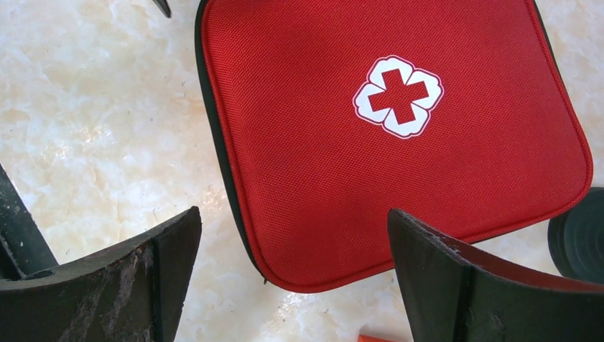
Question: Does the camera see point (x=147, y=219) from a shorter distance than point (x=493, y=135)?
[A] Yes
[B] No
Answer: [B] No

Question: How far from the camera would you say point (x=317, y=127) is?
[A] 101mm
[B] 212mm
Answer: [B] 212mm

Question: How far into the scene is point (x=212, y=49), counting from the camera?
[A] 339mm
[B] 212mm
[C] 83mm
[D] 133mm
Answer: [B] 212mm

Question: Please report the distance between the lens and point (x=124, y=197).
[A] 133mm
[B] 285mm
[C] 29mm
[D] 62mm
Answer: [B] 285mm

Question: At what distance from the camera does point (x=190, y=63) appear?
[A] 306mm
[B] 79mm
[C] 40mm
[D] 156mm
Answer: [A] 306mm

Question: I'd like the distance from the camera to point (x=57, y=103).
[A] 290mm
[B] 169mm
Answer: [A] 290mm

